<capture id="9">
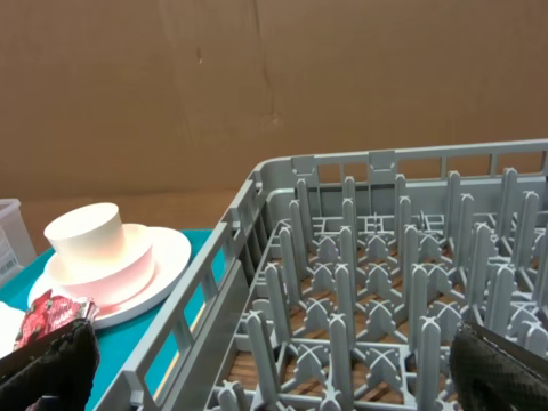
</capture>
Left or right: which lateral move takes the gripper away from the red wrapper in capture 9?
Right.
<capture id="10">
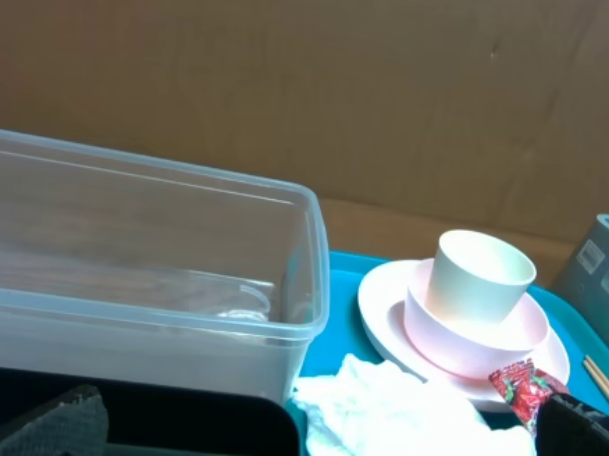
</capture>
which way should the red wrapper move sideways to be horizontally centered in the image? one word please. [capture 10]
Left.
